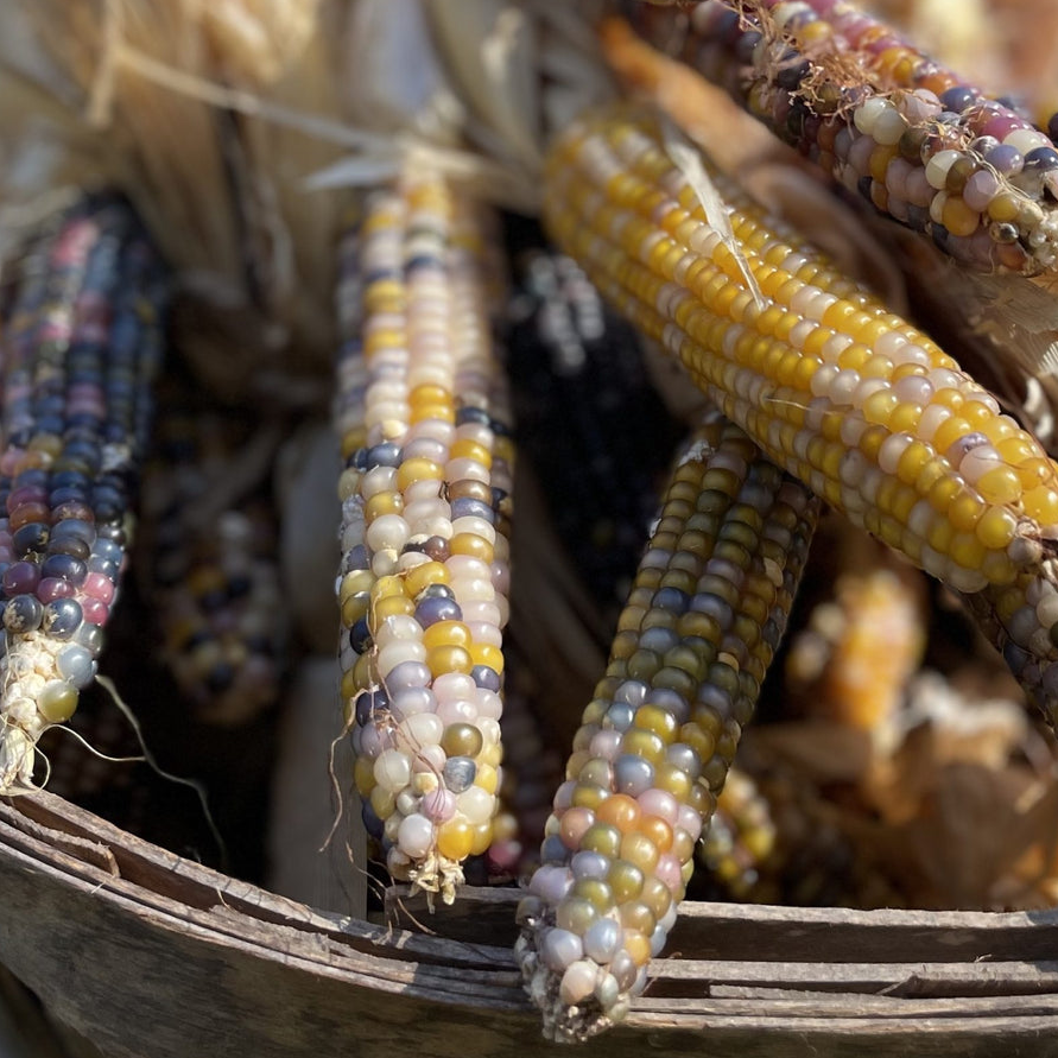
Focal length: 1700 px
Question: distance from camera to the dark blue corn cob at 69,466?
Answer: The range from the camera to the dark blue corn cob at 69,466 is 30.6 centimetres.

